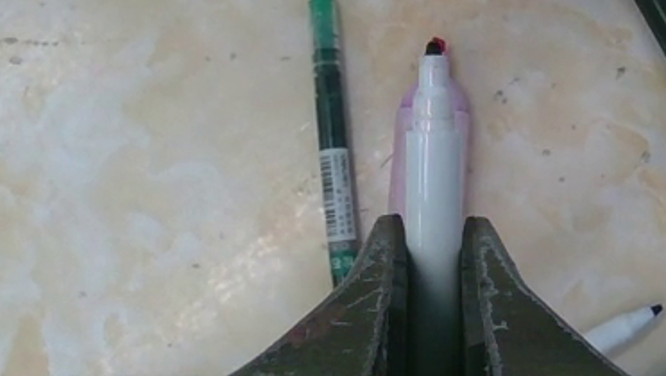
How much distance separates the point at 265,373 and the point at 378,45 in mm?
197

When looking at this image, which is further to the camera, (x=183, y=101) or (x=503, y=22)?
(x=183, y=101)

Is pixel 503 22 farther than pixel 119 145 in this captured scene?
No

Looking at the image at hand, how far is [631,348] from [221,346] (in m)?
0.133

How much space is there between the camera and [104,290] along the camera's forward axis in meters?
0.277

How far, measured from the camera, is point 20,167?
11.33 inches

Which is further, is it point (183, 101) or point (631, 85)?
point (183, 101)

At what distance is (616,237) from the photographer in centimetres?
24.3

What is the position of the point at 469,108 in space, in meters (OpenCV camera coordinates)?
(0.046, -0.027, 0.257)

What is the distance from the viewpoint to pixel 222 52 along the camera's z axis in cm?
27.6

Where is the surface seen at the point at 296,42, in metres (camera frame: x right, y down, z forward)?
(-0.012, -0.051, 0.271)

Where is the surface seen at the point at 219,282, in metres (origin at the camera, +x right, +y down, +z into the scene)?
(-0.036, 0.031, 0.270)

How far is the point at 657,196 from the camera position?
24.1cm

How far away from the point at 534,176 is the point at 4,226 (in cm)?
18.1

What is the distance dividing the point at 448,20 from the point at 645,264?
105 mm

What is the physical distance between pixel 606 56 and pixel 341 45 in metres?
0.091

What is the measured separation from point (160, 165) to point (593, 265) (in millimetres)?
149

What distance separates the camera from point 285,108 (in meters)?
0.270

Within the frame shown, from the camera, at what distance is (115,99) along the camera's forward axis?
11.14 inches

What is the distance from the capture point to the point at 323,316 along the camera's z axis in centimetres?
9.9

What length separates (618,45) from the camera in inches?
9.75
